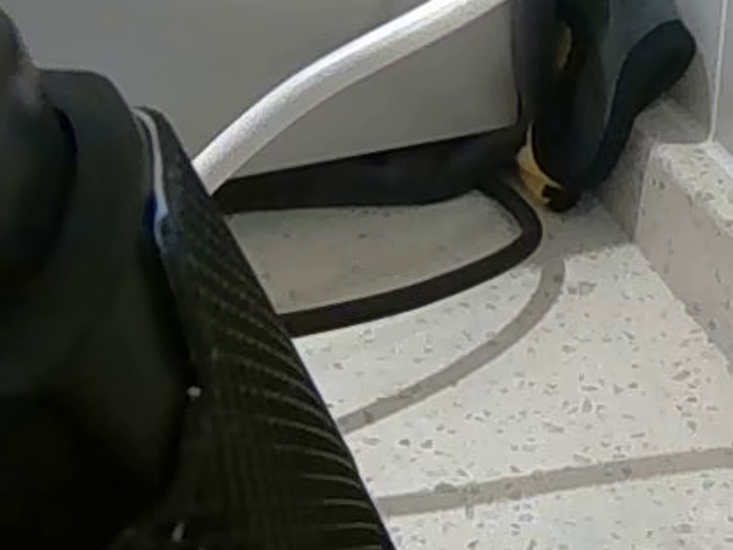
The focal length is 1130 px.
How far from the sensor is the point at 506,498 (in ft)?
0.952

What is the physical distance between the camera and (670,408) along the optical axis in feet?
1.007

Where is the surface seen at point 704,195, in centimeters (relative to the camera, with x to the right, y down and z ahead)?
(9.8, -2.3, 31.9)

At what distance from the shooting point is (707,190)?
320 mm

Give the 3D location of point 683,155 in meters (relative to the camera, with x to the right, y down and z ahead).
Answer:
(0.096, -0.036, 0.334)

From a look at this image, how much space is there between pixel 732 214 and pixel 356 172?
0.138 metres

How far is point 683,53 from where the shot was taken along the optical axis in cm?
33.5

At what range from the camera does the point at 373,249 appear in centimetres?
38.0

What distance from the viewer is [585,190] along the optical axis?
371 mm

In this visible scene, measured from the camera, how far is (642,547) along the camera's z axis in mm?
272

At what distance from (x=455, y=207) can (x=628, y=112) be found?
7.5 centimetres

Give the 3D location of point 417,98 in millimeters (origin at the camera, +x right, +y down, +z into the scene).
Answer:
(18, -58, 382)

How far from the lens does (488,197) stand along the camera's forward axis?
1.309ft

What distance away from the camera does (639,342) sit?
1.081 feet
